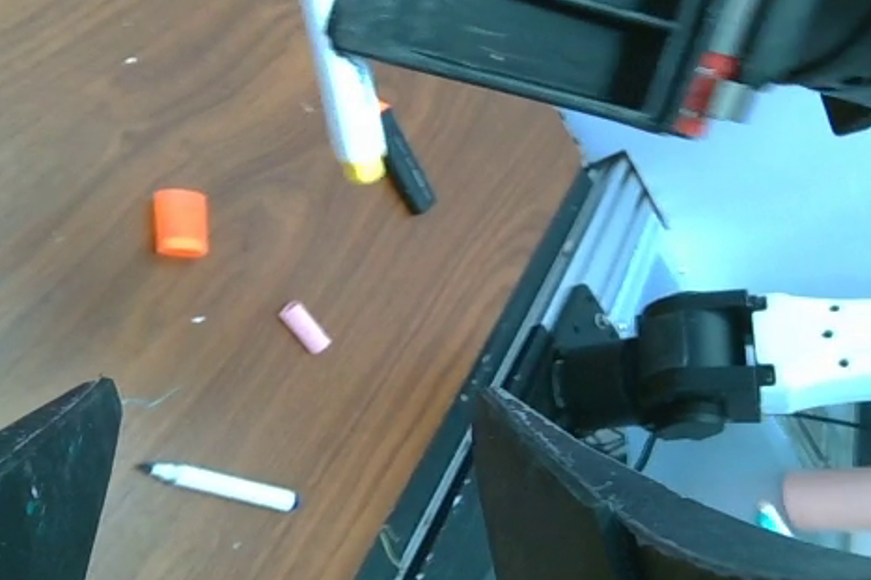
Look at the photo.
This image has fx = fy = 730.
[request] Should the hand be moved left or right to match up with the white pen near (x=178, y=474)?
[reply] left
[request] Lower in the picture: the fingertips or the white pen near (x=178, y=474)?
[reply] the white pen near (x=178, y=474)
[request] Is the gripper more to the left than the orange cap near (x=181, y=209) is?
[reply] nope
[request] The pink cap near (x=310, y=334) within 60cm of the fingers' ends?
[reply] yep
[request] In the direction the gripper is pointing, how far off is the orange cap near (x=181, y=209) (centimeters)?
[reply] ~18.5cm
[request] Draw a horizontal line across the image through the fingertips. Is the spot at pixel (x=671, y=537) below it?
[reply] yep
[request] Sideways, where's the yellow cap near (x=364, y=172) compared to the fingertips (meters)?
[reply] 0.017m to the right
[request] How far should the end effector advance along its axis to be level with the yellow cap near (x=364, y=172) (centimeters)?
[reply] ~6.0cm
